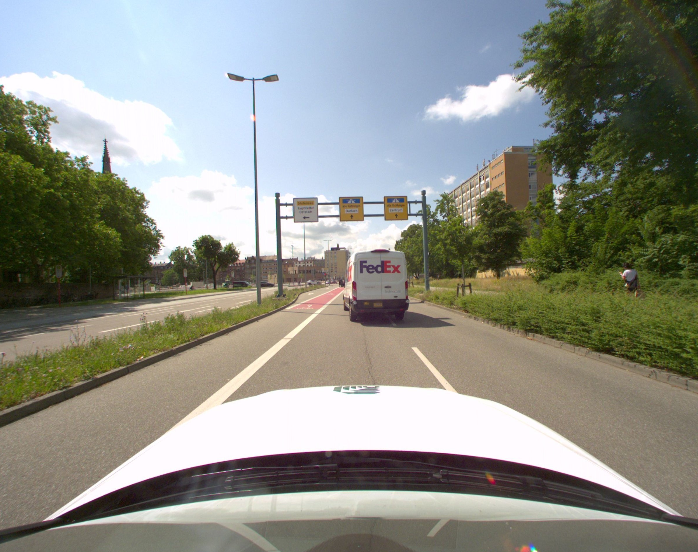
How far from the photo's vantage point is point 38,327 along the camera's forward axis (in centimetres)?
1351

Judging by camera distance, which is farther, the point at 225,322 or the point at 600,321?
the point at 225,322

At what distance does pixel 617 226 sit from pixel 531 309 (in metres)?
19.2

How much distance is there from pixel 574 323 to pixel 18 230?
113 feet

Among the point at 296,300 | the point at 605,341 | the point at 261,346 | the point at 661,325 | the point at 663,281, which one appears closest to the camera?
the point at 661,325

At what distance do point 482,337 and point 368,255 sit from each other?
4263 millimetres

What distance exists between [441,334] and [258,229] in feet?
36.9

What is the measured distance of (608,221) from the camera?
19024 mm

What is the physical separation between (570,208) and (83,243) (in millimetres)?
41735

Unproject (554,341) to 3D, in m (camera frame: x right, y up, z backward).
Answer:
(4.47, -1.41, -6.09)

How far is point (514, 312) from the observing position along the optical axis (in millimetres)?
7614

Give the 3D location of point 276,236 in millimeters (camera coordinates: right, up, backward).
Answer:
(-5193, 2746, -20280)

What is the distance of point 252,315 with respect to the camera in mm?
11436

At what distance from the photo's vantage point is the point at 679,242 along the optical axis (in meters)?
9.54

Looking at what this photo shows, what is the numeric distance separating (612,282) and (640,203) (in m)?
18.5

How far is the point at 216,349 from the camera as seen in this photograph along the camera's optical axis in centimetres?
628

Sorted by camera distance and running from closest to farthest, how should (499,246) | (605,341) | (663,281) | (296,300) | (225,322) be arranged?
(605,341) → (225,322) → (663,281) → (296,300) → (499,246)

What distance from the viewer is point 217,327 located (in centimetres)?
805

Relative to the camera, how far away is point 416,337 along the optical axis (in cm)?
735

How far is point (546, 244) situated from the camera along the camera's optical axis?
19.4 meters

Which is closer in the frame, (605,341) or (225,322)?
(605,341)

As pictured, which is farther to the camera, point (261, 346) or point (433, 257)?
point (433, 257)

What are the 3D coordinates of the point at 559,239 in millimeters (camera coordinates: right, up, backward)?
(14557, 2477, -19415)
